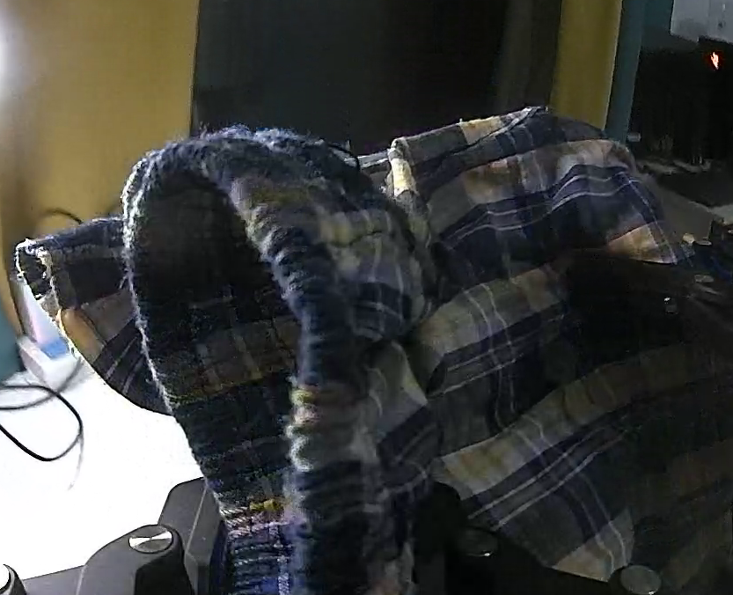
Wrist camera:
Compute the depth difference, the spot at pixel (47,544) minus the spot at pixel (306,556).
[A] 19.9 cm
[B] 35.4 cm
A
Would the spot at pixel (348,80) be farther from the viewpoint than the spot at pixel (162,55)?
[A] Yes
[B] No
A
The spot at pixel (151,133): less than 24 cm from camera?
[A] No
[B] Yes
A
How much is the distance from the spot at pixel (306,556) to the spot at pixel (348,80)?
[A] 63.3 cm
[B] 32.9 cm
A
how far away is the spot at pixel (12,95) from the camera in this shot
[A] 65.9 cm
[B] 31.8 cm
B
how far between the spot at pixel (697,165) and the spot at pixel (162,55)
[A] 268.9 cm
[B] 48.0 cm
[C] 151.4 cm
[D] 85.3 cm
C
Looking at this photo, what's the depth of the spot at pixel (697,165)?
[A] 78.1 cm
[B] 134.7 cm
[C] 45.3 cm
B
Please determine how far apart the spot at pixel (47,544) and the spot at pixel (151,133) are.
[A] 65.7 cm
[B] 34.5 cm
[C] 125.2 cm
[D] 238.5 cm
B
